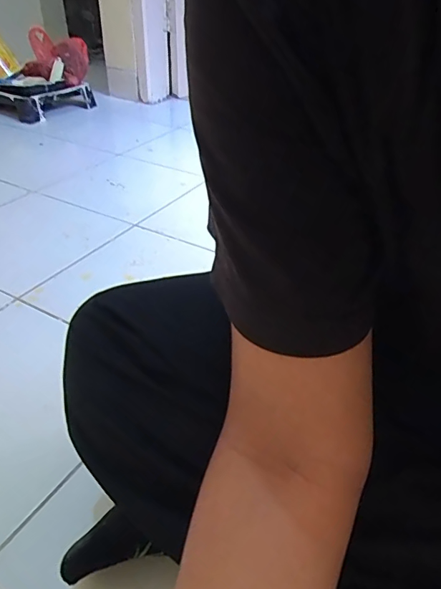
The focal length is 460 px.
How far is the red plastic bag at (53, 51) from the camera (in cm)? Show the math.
Opposite edges: (30, 44), (89, 58)
True span ≈ 19.5 cm
Span in the image = √((89 − 30)² + (58 − 44)²) = 61 px
Depth = focal length × true span / span in the image = 460 × 19.5 / 61 = 147.0 cm
